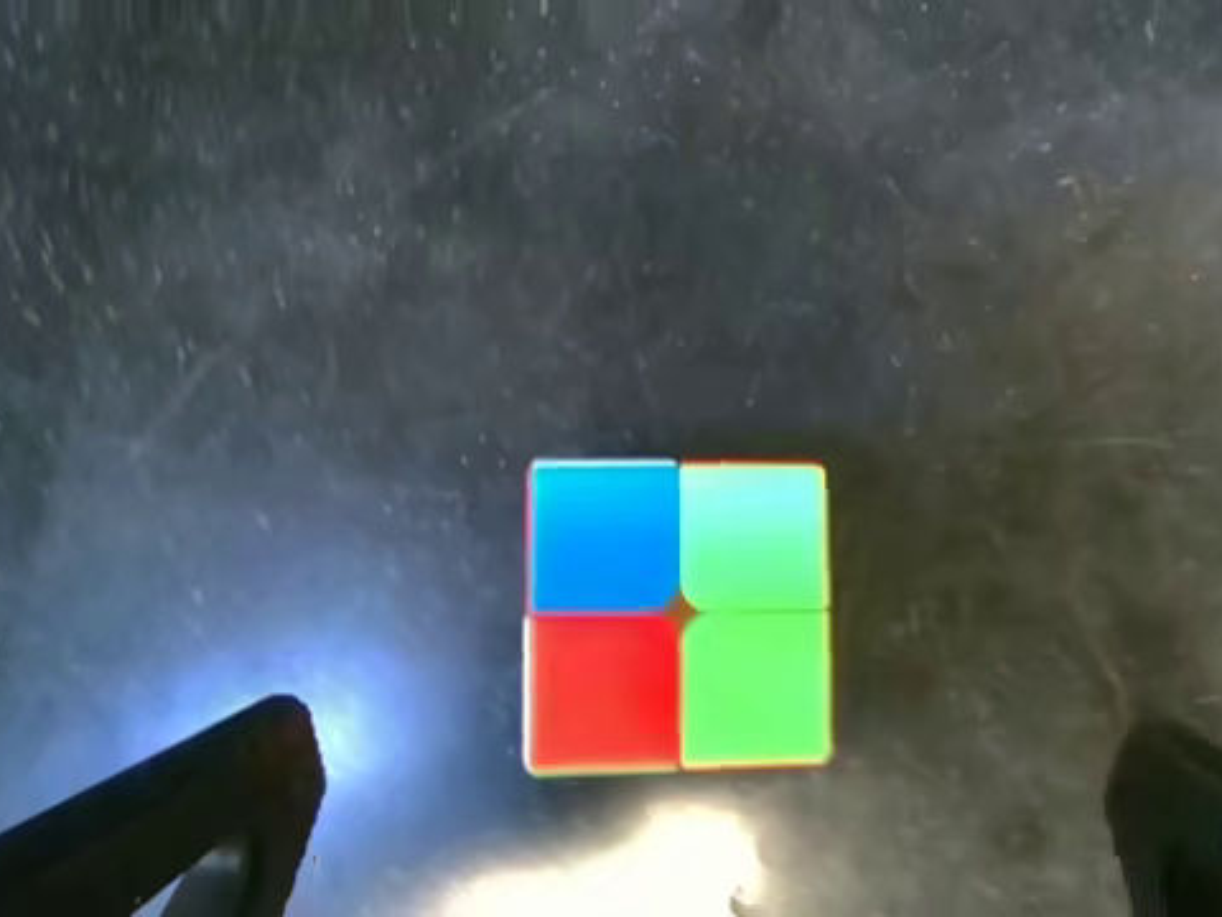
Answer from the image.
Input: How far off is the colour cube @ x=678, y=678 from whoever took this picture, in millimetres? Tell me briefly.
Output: The depth of the colour cube @ x=678, y=678 is 133 millimetres.
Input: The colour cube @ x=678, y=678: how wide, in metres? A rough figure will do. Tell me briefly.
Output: The estimated width of the colour cube @ x=678, y=678 is 0.05 metres.
